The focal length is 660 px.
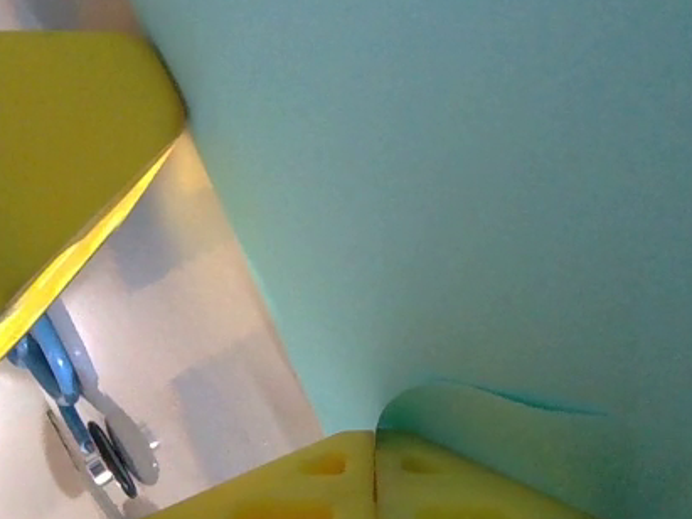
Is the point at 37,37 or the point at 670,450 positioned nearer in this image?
the point at 670,450

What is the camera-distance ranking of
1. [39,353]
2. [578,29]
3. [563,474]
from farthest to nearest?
[39,353] > [563,474] > [578,29]

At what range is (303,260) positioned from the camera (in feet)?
0.30

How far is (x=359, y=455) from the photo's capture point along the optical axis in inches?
3.27

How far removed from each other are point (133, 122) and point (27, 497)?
73.9 centimetres

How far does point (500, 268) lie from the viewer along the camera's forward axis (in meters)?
0.06

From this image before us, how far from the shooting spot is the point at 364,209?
2.90 inches

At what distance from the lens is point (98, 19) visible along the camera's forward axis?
0.353 ft

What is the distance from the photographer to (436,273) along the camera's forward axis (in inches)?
2.71

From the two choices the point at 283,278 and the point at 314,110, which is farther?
the point at 283,278

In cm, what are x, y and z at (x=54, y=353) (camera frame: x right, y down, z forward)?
(-14.5, 4.6, 33.7)

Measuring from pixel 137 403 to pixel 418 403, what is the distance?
0.20 metres

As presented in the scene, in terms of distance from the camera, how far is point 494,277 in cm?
6.2

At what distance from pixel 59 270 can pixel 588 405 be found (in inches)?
3.02

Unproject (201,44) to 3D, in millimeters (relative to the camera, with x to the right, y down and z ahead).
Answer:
(-19, -28, 85)

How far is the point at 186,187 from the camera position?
0.11m

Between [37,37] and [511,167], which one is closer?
[511,167]

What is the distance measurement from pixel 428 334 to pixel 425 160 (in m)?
0.02

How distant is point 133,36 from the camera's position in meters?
0.09

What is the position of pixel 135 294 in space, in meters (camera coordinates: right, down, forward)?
(-0.056, 0.009, 0.178)

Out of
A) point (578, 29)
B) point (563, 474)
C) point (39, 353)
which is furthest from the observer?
point (39, 353)

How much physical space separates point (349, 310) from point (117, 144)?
38mm

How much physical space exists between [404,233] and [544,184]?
20 millimetres
